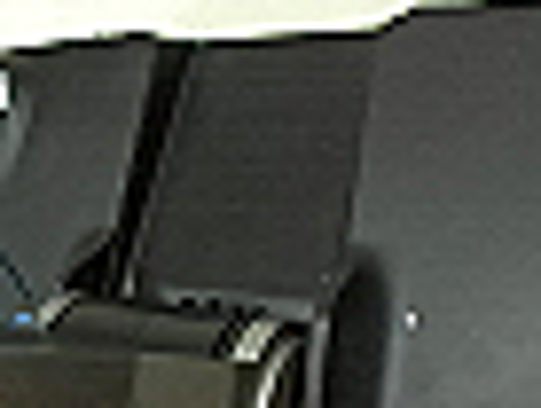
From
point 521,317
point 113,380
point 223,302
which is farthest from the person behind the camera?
point 223,302

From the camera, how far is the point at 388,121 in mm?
493

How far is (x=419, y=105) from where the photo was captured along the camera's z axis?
1.606 feet

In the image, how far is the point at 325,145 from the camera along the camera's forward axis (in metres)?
0.55

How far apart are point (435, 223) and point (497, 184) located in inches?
1.78

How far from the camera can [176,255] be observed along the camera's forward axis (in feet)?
1.85

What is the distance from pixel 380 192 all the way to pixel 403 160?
2.6 cm

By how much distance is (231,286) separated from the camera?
1.743 ft

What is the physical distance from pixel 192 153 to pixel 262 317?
226mm

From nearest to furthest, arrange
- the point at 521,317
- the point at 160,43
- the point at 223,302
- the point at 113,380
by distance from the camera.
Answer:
the point at 113,380, the point at 521,317, the point at 223,302, the point at 160,43

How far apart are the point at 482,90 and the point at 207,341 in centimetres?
24.4

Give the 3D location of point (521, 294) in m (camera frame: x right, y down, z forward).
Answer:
(0.149, 0.054, 0.432)

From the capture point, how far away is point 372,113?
499 mm

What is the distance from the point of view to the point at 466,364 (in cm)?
42.7

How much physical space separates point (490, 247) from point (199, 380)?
0.667 feet

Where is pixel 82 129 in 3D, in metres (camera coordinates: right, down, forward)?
(-0.163, -0.064, 0.608)

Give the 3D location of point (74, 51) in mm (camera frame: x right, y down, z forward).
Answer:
(-178, -139, 641)

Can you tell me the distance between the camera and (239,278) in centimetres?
53.1

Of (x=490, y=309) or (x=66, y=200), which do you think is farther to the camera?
(x=66, y=200)

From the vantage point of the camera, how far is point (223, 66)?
62.6cm

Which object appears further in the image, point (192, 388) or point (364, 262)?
point (364, 262)

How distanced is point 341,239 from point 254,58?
0.20 meters
